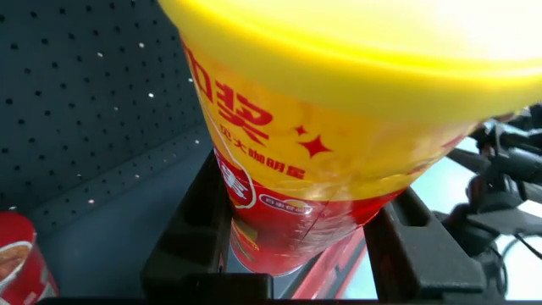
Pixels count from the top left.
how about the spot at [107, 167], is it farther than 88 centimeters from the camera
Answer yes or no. no
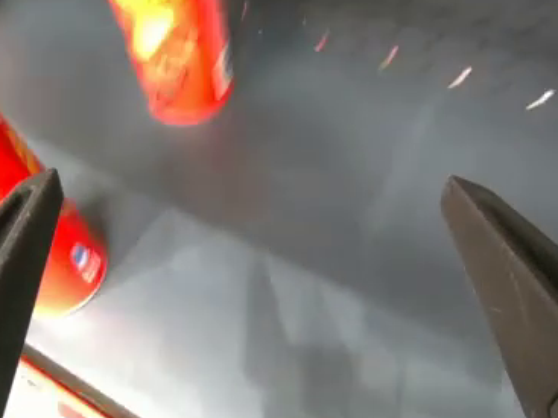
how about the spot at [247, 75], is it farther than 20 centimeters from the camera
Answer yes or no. yes
